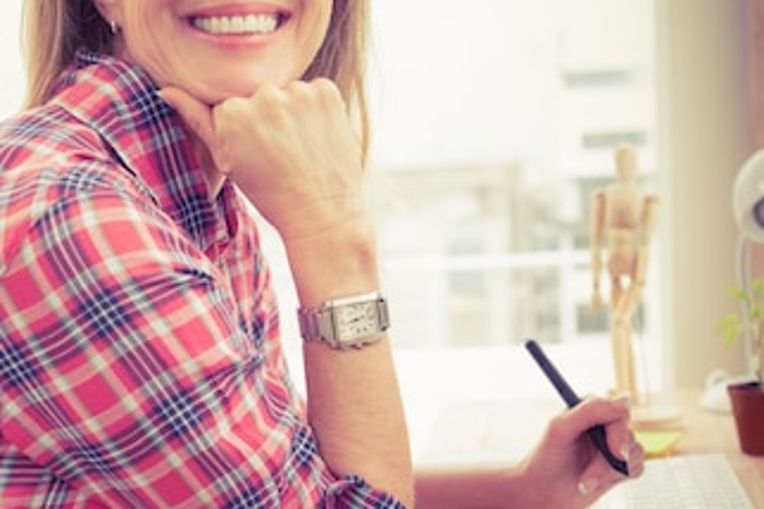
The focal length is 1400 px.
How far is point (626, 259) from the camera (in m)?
1.89
